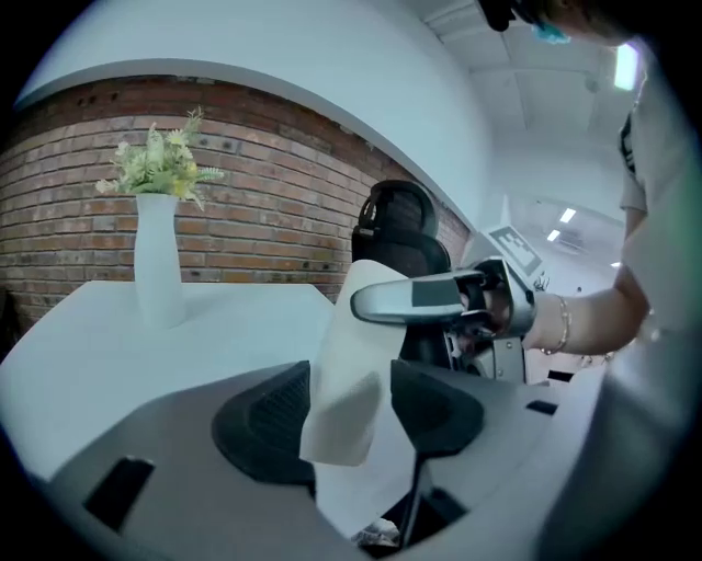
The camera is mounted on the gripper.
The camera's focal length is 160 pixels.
estimated depth of the surface at <408, 275>: 16.9 inches.
range to the brick wall at <274, 185>: 21.8 inches.
the surface at <360, 199>-the surface at <439, 205> closer to camera: The surface at <360, 199>.
